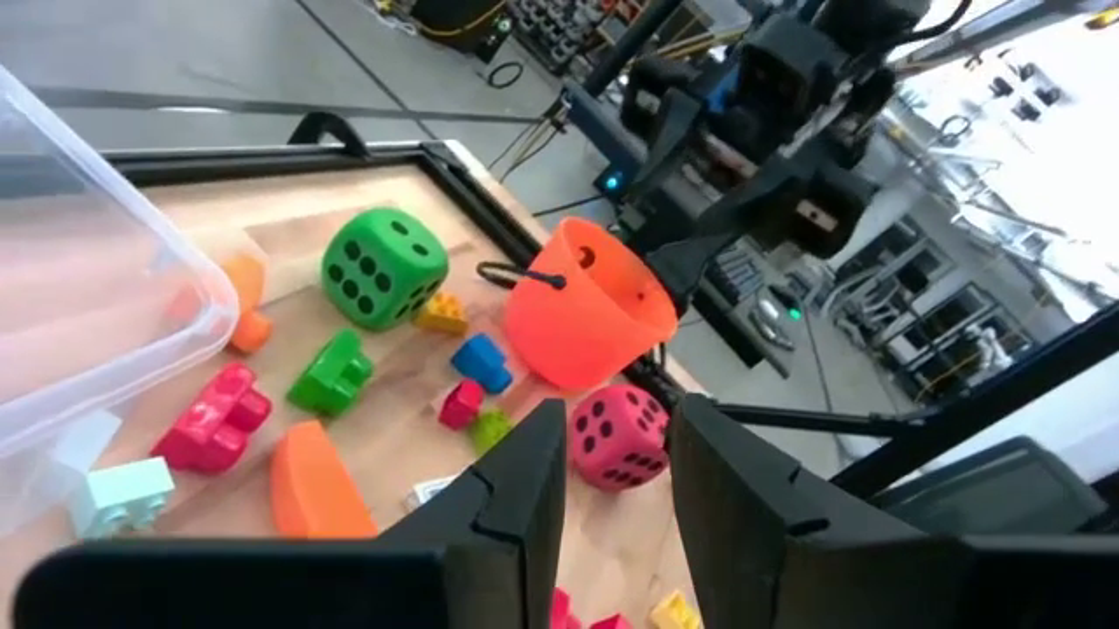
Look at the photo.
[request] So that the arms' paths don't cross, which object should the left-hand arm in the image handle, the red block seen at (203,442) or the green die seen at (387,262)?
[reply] The red block
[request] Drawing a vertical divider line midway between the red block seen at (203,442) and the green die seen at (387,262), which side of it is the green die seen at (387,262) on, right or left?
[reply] Right
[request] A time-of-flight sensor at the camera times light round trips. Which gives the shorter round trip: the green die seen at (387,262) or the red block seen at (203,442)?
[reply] The red block
